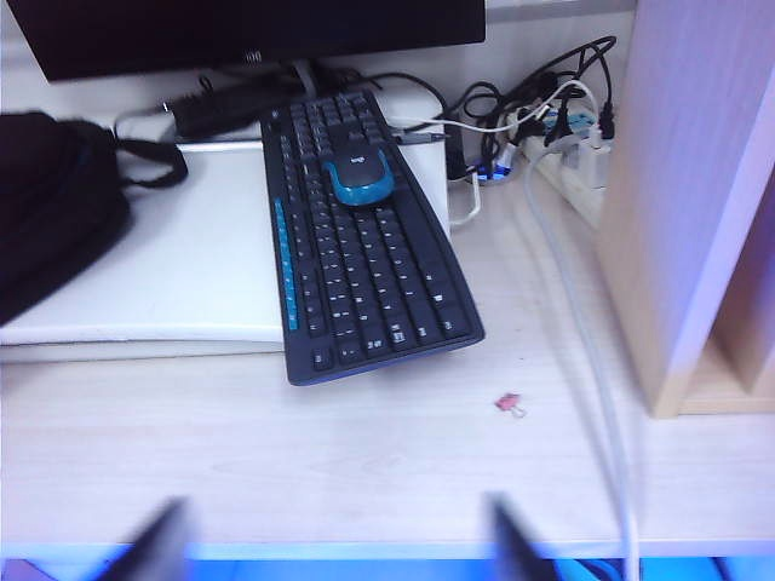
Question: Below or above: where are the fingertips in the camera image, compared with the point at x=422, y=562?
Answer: In the camera image, the fingertips are above the point at x=422, y=562.

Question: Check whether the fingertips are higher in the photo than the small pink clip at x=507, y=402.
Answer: No.

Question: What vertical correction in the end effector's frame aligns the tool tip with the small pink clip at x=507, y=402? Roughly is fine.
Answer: It's 22 centimetres down.

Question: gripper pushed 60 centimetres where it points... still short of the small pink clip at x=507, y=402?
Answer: no

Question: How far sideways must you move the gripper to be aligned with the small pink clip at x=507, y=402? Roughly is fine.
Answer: Around 9 centimetres right.

